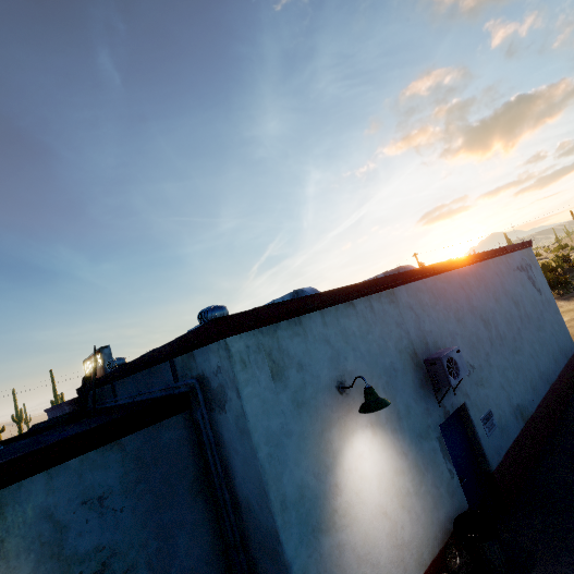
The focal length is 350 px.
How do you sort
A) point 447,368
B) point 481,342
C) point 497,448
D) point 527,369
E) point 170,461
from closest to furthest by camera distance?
1. point 170,461
2. point 447,368
3. point 497,448
4. point 481,342
5. point 527,369

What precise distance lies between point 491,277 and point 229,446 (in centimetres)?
872

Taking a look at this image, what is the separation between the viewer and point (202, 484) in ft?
17.4

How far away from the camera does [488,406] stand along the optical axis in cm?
757

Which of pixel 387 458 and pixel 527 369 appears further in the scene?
pixel 527 369

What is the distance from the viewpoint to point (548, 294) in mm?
12419

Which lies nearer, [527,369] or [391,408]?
[391,408]

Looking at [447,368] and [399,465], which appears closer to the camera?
[399,465]

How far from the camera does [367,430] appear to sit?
5.31 meters

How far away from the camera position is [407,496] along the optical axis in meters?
5.41

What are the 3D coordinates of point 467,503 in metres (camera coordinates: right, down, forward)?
(3.32, 3.96, 6.46)

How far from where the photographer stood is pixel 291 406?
465 centimetres

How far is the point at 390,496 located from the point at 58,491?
4.33 meters

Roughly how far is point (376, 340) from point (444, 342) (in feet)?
7.27

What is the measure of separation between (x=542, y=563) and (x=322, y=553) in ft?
12.9

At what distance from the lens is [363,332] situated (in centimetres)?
589

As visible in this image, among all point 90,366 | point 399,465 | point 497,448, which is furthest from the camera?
point 90,366

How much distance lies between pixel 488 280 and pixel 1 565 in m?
10.8

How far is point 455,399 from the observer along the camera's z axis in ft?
22.7

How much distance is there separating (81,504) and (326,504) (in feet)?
9.72

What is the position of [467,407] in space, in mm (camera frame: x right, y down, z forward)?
(3694, 2468, 7084)

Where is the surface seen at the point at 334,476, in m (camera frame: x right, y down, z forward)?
(0.65, 2.51, 4.74)

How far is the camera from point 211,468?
490 cm
